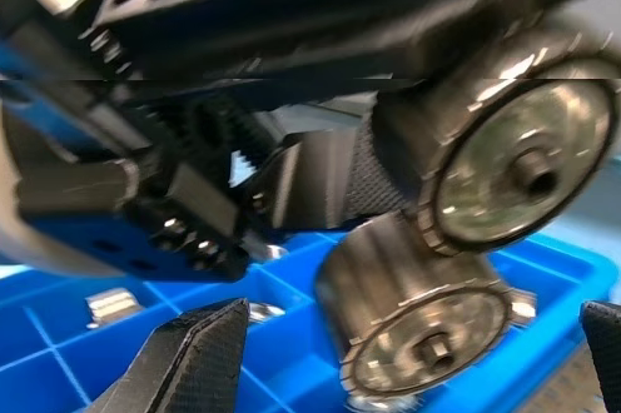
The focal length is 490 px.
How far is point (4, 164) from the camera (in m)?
0.093
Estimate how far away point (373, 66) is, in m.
0.062
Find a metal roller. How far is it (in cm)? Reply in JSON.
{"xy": [415, 312], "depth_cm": 9.2}
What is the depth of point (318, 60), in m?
0.062
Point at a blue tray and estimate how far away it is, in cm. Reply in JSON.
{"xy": [30, 324], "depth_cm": 24.7}
